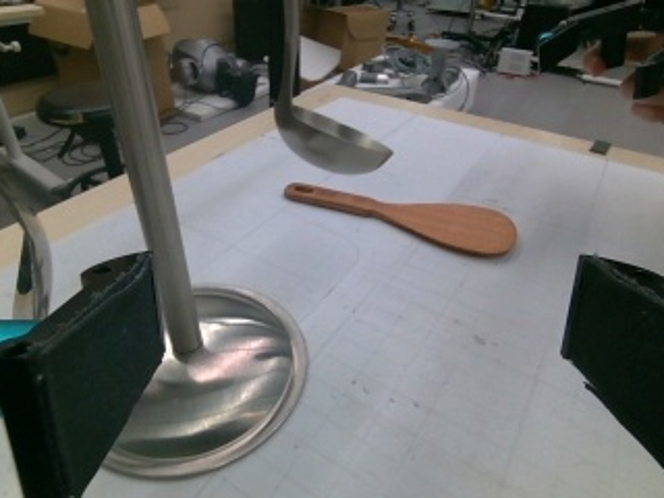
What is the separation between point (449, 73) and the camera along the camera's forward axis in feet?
7.57

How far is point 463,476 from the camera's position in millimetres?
236

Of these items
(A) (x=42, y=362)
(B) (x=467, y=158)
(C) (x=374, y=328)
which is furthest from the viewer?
(B) (x=467, y=158)

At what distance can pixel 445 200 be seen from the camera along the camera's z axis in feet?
1.52

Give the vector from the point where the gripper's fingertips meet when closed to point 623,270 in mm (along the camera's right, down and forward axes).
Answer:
(43, -4, -36)

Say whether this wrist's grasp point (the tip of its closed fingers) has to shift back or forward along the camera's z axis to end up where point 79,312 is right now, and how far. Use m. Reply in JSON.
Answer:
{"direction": "back", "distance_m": 0.050}

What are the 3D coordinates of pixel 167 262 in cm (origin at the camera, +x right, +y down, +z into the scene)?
(-8.5, 0.7, 22.9)

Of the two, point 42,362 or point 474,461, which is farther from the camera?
point 474,461

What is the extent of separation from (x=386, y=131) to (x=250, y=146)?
0.19 metres

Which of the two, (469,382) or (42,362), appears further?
(469,382)

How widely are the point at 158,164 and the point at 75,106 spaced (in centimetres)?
121.8

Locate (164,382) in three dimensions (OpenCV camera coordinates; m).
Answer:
(-0.097, 0.078, 0.258)

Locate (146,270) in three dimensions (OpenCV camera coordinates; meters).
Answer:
(-0.034, 0.004, 0.082)

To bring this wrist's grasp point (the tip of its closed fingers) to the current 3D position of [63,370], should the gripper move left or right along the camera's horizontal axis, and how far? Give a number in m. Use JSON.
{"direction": "left", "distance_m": 0.041}

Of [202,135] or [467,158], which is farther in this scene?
[202,135]

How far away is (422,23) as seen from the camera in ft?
14.43

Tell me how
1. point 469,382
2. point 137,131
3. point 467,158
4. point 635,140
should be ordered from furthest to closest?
1. point 635,140
2. point 467,158
3. point 469,382
4. point 137,131

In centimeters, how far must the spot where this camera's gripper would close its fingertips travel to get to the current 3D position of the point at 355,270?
25.4

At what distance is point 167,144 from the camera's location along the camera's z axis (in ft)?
6.60

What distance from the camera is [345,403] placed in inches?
10.50

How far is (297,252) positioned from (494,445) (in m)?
0.21

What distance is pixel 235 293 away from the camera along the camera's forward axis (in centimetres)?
33.3

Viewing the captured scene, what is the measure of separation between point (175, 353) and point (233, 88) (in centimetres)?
236.2

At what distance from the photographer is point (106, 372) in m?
0.07

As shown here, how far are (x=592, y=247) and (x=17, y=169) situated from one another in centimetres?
196.2

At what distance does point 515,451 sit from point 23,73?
275.5cm

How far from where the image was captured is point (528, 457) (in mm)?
245
